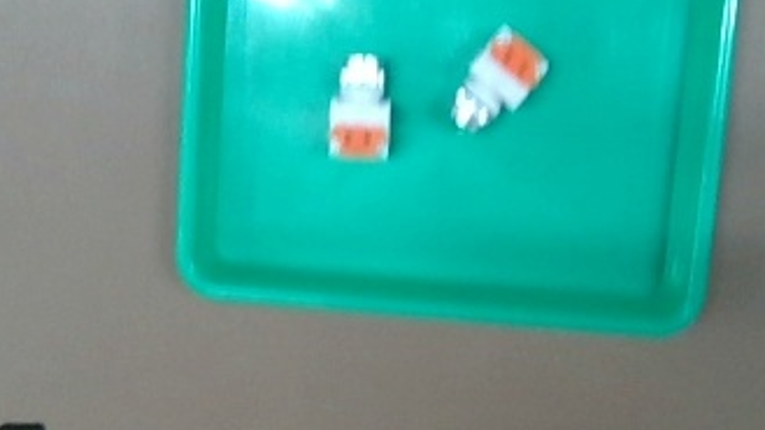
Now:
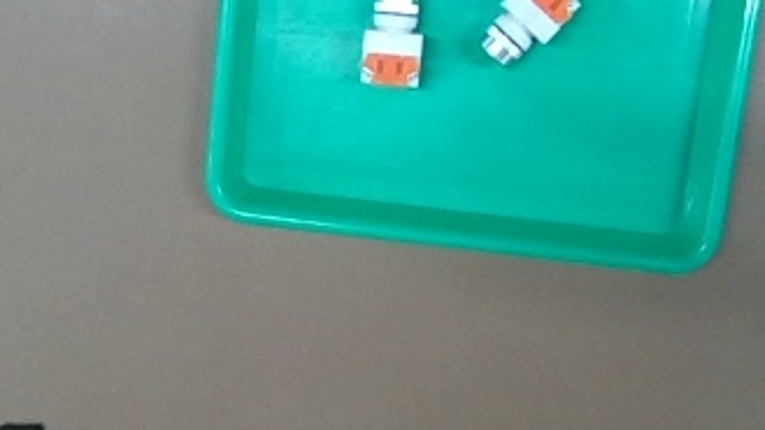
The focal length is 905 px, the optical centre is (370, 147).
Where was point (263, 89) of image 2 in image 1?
[233, 163]
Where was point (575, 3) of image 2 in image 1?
[544, 66]
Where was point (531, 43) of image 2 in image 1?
[500, 108]
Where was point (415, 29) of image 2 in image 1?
[381, 98]
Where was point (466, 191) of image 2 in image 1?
[443, 259]
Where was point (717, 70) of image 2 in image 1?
[692, 127]
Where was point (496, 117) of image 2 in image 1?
[470, 182]
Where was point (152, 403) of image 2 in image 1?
out of view
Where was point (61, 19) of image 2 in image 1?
[26, 100]
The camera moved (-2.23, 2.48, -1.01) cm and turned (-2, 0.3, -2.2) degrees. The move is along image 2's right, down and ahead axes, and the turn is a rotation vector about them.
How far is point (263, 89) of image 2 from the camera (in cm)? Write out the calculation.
In image 1: (233, 163)
Lens distortion: small
Corrected for the turn = (233, 163) rotated by (2, -0.3, 2.2) degrees = (228, 126)
Disparity in y = 126 - 89 = 37 px
Pixels from centre = 126 - 147 = -21 px
Depth = (focal length × move down - pixels from centre × move ahead) / disparity = (905 × 2.48 - (-21) × (-1.01)) / 37 = (2244.4 - 21.21) / 37 = 2223.19 / 37 = 60.1 cm
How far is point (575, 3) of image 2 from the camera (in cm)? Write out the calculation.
In image 1: (544, 66)
Lens distortion: small
Corrected for the turn = (544, 66) rotated by (2, -0.3, 2.2) degrees = (543, 41)
Disparity in y = 41 - 3 = 38 px
Pixels from centre = 41 - 147 = -106 px
Depth = (focal length × move down - pixels from centre × move ahead) / disparity = (905 × 2.48 - (-106) × (-1.01)) / 38 = (2244.4 - 107.06) / 38 = 2137.34 / 38 = 56.2 cm
